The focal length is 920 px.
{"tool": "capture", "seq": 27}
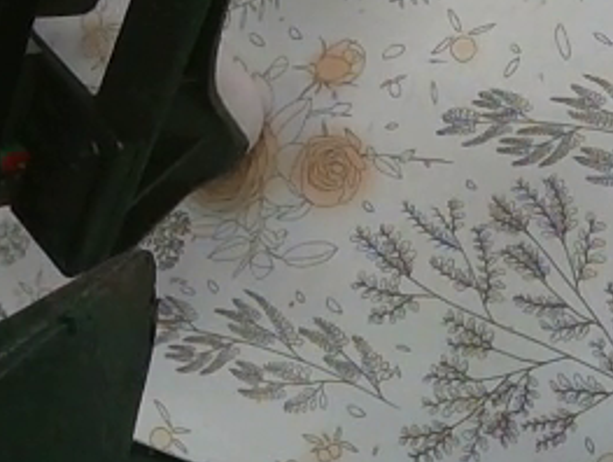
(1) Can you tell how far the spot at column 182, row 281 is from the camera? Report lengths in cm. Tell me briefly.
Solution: Approximately 35.0 cm.
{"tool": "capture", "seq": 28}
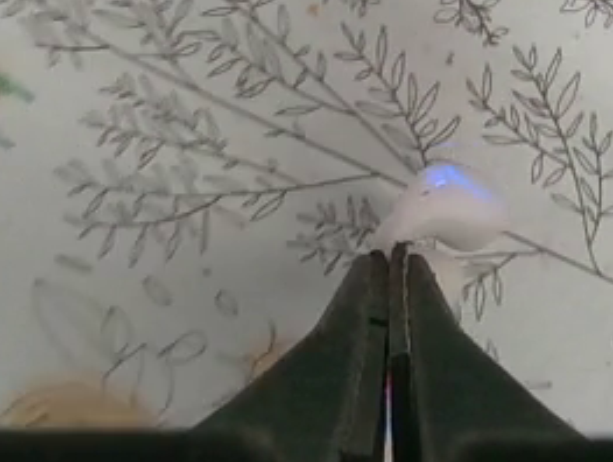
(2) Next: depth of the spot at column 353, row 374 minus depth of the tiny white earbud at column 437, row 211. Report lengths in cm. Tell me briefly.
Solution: That's about -10.0 cm.
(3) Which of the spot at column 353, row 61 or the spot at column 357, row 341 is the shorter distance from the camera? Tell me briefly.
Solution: The spot at column 357, row 341 is nearer the lens.
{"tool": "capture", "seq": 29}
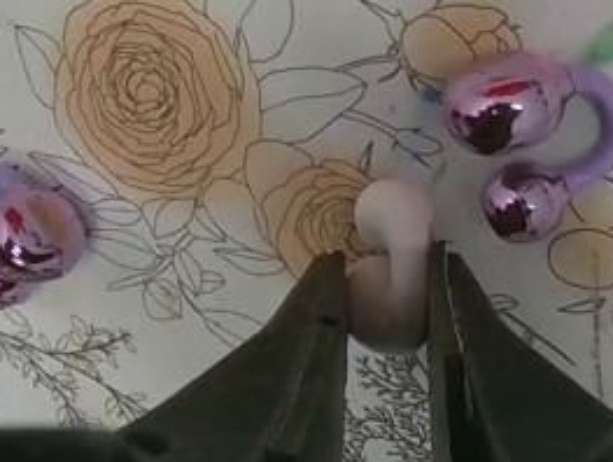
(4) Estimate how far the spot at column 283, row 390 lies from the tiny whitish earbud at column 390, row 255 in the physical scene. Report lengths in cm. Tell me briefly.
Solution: About 6.3 cm apart.
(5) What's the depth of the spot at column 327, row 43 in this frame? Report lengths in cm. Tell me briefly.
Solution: Looks like 14.6 cm.
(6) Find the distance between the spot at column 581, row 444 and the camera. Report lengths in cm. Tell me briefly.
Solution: About 7.5 cm from the camera.
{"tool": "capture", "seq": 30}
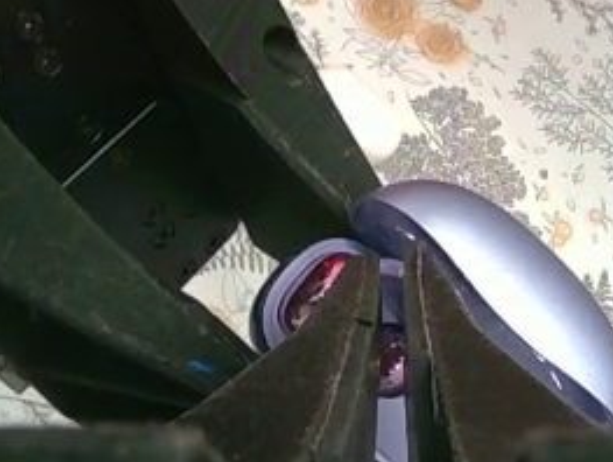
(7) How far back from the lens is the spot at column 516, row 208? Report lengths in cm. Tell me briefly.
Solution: It's about 55.5 cm away.
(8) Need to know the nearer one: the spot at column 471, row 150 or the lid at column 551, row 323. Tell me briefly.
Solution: The lid at column 551, row 323.
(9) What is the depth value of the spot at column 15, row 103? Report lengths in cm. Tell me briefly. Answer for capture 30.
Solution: Looks like 16.7 cm.
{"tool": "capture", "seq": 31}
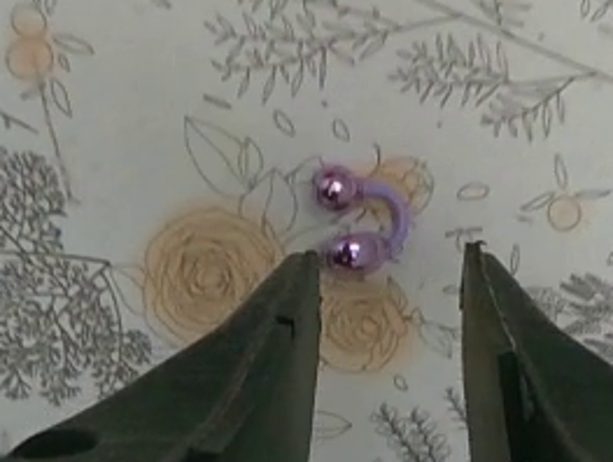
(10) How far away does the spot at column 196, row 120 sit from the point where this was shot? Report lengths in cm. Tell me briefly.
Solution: 25.2 cm or so.
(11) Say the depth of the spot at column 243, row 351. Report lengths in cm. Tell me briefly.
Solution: Looks like 10.3 cm.
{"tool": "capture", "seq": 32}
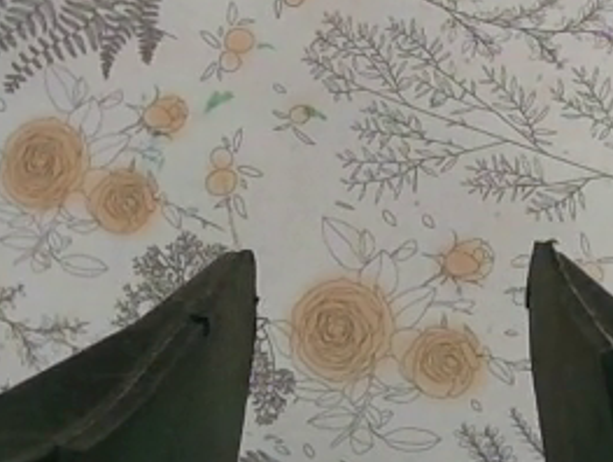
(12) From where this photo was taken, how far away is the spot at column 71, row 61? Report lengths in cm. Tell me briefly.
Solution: Roughly 40.4 cm from the viewpoint.
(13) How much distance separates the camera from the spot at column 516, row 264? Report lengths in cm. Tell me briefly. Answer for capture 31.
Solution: I'd estimate 24.9 cm.
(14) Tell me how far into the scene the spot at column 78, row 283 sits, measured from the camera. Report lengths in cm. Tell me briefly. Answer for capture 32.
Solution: 38.7 cm, roughly.
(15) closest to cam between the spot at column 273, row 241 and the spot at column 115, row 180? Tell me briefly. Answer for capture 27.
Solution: The spot at column 115, row 180 is closer.
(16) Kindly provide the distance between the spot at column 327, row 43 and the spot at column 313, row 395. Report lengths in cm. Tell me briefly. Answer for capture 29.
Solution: I'd say 7.3 cm.
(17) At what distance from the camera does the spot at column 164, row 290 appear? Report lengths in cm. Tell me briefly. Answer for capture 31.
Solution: Estimated at 26.0 cm.
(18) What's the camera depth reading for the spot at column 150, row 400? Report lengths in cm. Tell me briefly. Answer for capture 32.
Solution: Looks like 9.2 cm.
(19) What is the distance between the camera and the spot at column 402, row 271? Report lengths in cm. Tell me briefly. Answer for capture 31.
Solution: Approximately 25.2 cm.
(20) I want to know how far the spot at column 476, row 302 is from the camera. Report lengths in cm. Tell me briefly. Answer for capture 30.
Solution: Depth: 14.6 cm.
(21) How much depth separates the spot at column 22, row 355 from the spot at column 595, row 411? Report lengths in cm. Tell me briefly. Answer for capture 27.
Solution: Around 18.8 cm, I think.
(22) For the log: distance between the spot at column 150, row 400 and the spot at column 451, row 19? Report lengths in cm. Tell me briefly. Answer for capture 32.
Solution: Straight line: 30.3 cm.
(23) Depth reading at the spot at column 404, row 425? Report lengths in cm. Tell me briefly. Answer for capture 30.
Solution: Looks like 16.4 cm.
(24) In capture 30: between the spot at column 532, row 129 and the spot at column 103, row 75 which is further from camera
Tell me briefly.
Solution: I'd go with the spot at column 532, row 129.
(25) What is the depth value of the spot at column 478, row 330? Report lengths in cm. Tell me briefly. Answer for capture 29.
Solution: Close to 10.8 cm.
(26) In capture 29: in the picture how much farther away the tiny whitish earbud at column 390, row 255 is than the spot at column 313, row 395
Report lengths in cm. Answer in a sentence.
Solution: The tiny whitish earbud at column 390, row 255 is farther by 6.1 cm.
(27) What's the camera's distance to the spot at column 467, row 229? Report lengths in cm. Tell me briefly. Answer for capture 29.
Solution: Close to 15.1 cm.
